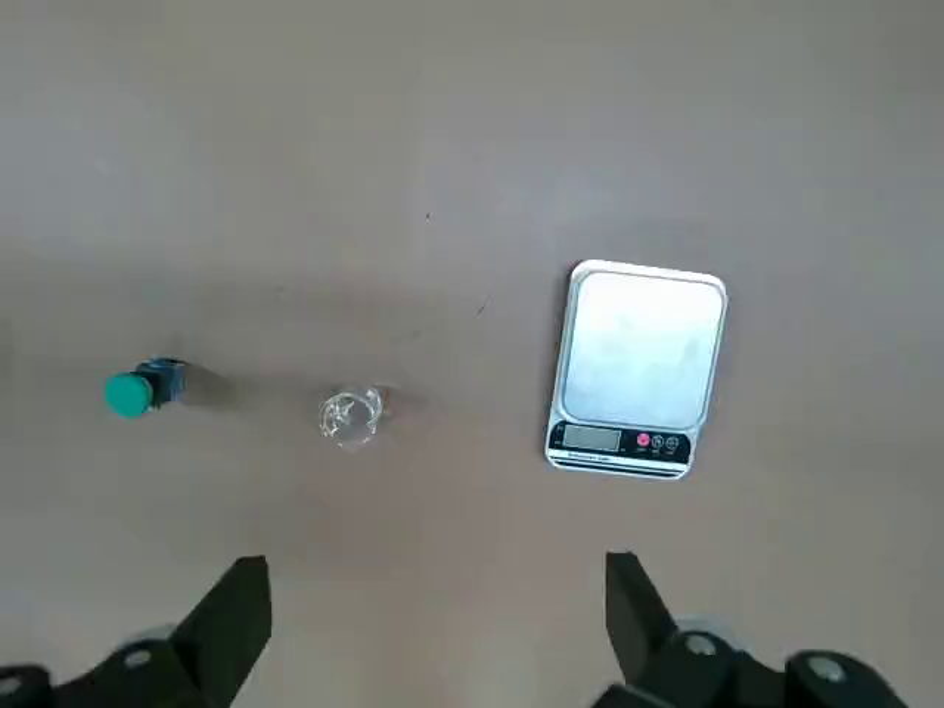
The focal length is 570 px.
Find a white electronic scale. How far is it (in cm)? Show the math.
Pixel: (637, 368)
Endpoints: (621, 476), (651, 267)
Span in pixels = √((651 - 621)² + (476 - 267)²) = 211 px
True span ≈ 20.5 cm
Depth = focal length × true span / span in pixels = 570 × 20.5 / 211 = 55.4 cm
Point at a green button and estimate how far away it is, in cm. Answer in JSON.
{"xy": [132, 393], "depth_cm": 48.1}
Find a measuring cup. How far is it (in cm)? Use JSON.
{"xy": [351, 418], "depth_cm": 56.5}
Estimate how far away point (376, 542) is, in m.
0.589
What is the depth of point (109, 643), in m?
0.600
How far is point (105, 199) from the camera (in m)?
0.523
